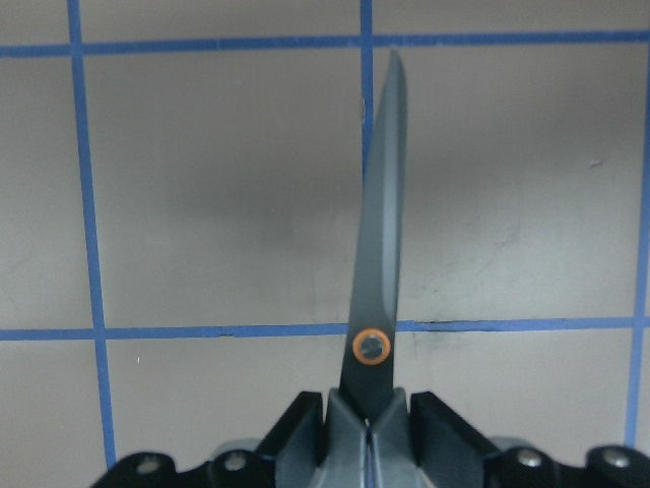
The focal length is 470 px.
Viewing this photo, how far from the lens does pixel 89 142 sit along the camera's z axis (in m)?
0.40

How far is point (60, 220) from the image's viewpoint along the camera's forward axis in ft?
1.33

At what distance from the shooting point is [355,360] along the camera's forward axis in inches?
5.46

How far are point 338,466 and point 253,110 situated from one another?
0.32 meters

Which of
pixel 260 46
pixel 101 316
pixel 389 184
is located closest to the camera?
pixel 389 184

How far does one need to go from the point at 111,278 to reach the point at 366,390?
0.34 metres

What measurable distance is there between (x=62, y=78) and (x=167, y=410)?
30.0 centimetres

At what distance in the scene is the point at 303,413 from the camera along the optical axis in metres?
0.12

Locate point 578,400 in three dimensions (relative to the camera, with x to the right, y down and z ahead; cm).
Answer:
(22.5, 14.2, 42.4)

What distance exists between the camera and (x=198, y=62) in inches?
15.34

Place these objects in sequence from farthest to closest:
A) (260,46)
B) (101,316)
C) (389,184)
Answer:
(101,316)
(260,46)
(389,184)

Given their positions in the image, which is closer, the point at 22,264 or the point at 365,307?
the point at 365,307

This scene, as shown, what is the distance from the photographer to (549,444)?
43.0 cm

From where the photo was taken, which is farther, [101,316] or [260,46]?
[101,316]

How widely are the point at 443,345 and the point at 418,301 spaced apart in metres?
0.05

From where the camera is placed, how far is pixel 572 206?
1.324 ft

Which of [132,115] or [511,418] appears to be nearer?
[132,115]

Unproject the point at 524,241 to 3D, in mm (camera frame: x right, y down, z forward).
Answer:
(169, -1, 407)

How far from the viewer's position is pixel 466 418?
426 millimetres

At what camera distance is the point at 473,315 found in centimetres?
41.5

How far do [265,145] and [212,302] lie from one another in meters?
0.14

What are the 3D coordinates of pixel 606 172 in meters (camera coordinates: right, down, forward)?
(0.237, -0.060, 0.400)

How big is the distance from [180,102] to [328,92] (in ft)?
0.41
